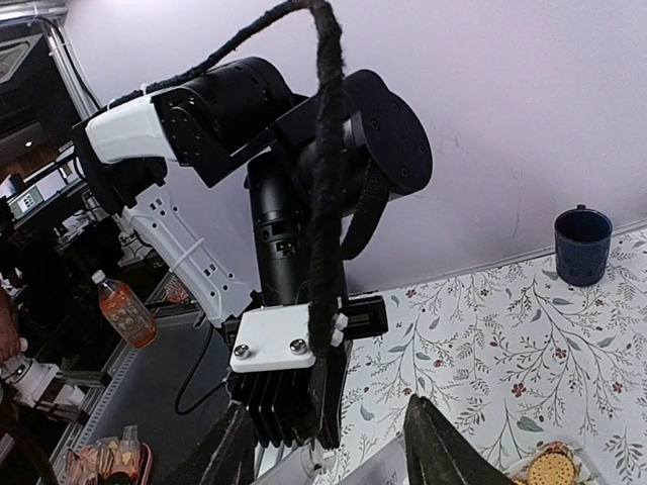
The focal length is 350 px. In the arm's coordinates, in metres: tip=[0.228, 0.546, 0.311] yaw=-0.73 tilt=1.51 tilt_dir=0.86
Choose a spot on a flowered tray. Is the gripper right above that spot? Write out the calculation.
Flowered tray: at (518, 472)
Spot straight below the gripper: below the image
Offset right in the image ≈ 0.096 m
Offset up in the image ≈ 0.051 m
Image right, in the arm's axes = (cos(yaw), sin(yaw)) = (cos(-0.73), sin(-0.73)) = (0.745, -0.667)
Image up, in the arm's axes = (-sin(yaw), cos(yaw)) = (0.667, 0.745)
Move = offset right × image right + offset up × image up = 0.096 × (0.745, -0.667) + 0.051 × (0.667, 0.745) = (0.106, -0.026) m
Goal = tip + move = (0.228, 0.546) + (0.106, -0.026) = (0.334, 0.520) m
Length of the move = √(0.106² + (-0.026)²) = 0.109 m
Lined up (within 0.02 m)? 0.109 ≥ 0.02, so no
